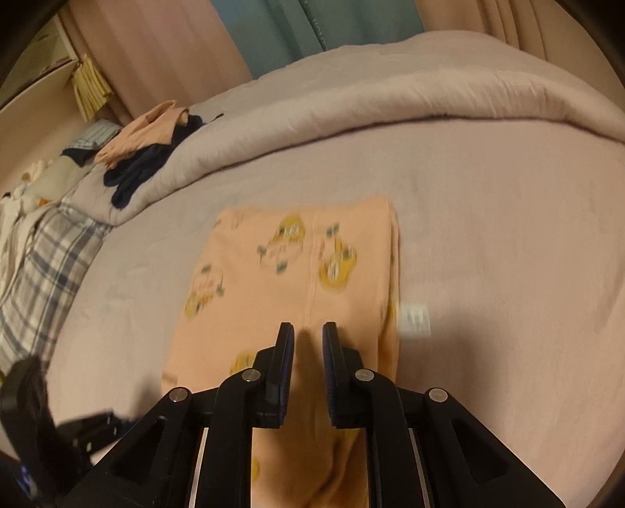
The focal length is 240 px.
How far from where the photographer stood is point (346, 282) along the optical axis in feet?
0.49

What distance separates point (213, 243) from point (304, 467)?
19.7 cm

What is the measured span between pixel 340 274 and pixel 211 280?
0.11 m

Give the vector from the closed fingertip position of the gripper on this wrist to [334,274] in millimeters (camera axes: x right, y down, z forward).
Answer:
(13, -31, 28)

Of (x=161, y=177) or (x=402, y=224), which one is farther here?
(x=161, y=177)

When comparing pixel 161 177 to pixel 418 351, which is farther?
pixel 161 177

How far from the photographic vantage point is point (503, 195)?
0.522ft

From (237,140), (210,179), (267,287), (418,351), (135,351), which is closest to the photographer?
(418,351)

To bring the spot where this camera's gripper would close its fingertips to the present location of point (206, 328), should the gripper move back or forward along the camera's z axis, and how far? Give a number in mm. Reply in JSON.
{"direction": "forward", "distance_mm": 32}

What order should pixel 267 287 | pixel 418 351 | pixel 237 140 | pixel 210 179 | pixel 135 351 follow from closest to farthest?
pixel 418 351 → pixel 267 287 → pixel 135 351 → pixel 237 140 → pixel 210 179

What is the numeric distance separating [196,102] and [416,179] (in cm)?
122.9

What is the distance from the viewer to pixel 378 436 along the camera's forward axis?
1.83 inches

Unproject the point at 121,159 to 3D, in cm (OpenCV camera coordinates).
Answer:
(-49.3, -27.7, 42.2)

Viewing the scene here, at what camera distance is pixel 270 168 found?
0.33 metres

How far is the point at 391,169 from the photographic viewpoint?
23.1 cm

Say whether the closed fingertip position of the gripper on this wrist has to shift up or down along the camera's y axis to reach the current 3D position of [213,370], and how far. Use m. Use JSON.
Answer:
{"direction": "down", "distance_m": 0.032}

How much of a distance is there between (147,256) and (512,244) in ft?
1.58

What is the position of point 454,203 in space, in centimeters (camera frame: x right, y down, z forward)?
(12.3, -5.5, 17.5)

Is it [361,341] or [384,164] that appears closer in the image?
[361,341]

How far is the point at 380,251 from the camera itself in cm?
15.3

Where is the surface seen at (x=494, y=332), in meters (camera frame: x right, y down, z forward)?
(0.110, 0.039, 0.109)

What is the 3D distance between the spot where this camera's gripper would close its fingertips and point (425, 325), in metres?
0.07

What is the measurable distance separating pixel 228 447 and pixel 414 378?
0.11m

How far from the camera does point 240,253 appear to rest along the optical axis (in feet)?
0.64

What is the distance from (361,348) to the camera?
0.12m

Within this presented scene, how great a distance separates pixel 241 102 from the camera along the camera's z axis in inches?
21.42

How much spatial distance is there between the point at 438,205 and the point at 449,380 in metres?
0.14
